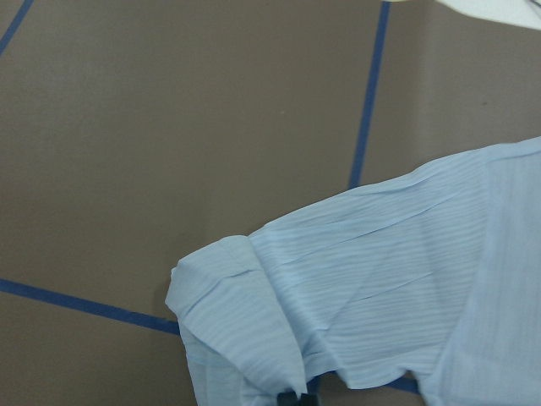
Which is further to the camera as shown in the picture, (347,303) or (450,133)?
(450,133)

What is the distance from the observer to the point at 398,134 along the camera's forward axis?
1.303 ft

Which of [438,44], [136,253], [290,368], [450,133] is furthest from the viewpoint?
[438,44]

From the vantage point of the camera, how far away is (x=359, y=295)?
33.8 cm

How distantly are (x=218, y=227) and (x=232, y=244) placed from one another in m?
0.027

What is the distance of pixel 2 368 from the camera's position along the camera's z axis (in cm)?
31.2

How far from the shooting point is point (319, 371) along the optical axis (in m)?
0.314

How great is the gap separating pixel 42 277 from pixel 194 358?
155mm

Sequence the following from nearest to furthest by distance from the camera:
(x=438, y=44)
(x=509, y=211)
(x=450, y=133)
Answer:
(x=509, y=211) → (x=450, y=133) → (x=438, y=44)

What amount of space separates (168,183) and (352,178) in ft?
0.574

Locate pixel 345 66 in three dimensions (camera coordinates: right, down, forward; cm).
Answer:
(8.0, -15.0, 42.6)

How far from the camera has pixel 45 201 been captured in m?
0.362

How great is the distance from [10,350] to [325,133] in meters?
0.336

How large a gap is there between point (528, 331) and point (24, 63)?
1.809 ft

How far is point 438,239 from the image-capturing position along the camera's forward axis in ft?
1.175

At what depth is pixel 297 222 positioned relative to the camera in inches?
14.12

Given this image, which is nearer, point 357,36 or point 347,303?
point 347,303

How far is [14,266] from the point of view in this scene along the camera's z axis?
1.115 ft

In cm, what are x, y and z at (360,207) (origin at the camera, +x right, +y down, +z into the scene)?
(8.4, 0.2, 36.7)

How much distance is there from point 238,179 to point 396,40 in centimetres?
24.3

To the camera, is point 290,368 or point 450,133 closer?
point 290,368

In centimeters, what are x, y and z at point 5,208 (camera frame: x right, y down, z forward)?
(-24.3, 0.3, 35.9)

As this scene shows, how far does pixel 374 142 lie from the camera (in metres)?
0.393
